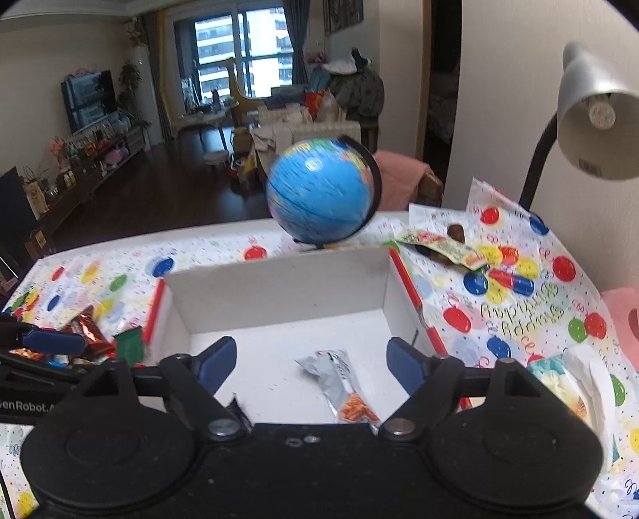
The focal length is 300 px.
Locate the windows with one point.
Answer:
(244, 52)

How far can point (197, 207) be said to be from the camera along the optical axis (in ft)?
7.297

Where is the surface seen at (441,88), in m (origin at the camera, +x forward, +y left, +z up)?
(3.775, -2.054, 2.932)

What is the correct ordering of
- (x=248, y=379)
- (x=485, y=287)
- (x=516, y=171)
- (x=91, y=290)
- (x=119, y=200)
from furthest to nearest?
(x=119, y=200), (x=516, y=171), (x=91, y=290), (x=485, y=287), (x=248, y=379)

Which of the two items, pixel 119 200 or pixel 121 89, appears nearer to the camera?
pixel 119 200

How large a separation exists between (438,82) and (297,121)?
3.374 meters

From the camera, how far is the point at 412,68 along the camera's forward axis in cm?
157.1

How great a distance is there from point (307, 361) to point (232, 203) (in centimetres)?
210.7

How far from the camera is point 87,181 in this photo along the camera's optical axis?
2.418 m

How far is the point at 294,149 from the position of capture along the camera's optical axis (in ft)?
1.144

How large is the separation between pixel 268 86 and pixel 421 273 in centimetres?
473.8

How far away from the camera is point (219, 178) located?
8.674 feet

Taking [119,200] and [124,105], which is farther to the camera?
[124,105]

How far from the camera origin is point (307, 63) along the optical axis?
372.4 centimetres

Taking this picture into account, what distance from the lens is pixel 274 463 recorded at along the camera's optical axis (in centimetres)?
4.7

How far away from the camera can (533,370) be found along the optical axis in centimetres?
24.2

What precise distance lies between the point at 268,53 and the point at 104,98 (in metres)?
2.563

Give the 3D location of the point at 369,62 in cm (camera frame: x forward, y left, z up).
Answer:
(171.0, -40.1, 149.8)
